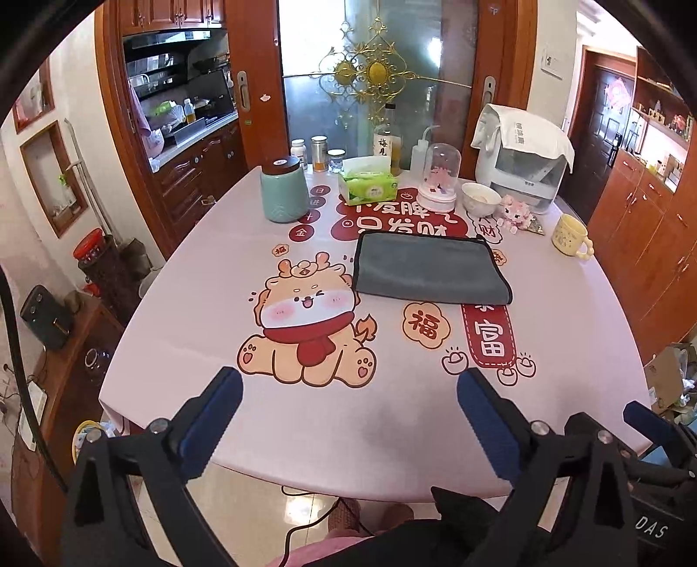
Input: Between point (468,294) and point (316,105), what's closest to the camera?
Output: Point (468,294) is nearer.
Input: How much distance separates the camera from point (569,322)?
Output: Approximately 0.409 m.
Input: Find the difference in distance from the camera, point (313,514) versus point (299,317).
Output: My estimate is 0.321 m.
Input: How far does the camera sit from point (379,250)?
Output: It's about 0.520 m away.
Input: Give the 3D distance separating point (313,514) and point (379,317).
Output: They're about 0.864 m apart.
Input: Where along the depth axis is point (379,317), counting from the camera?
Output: Roughly 0.431 m from the viewpoint.
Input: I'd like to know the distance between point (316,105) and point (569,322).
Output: The distance is about 0.937 m.
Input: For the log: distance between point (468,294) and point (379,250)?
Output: That's roughly 0.191 m.
